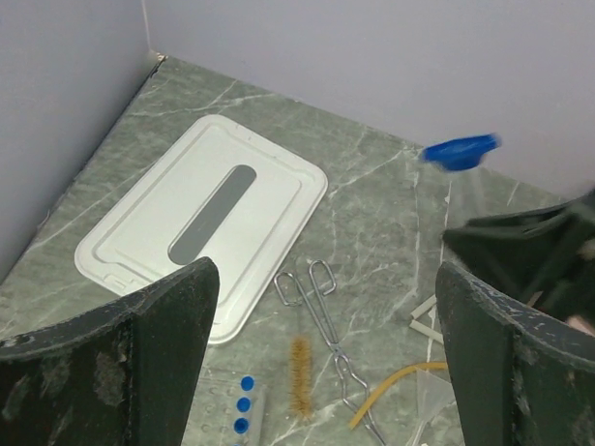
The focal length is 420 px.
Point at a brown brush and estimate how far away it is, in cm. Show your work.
Pixel: (300, 345)
Opposite edges: (300, 336), (301, 418)
Span in pixels = sqrt((301 - 300)**2 + (418 - 336)**2) = 82 px
Actual span ~ 9.1 cm
Depth = focal length * actual span / span in pixels = 420 * 9.1 / 82 = 46.6 cm
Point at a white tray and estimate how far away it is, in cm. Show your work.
Pixel: (220, 205)
Opposite edges: (137, 182), (276, 268)
Span in pixels = sqrt((276 - 137)**2 + (268 - 182)**2) = 163 px
Actual span ~ 21.5 cm
Depth = focal length * actual span / span in pixels = 420 * 21.5 / 163 = 55.4 cm
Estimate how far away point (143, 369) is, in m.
0.093
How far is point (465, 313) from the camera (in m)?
0.112
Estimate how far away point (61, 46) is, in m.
0.473
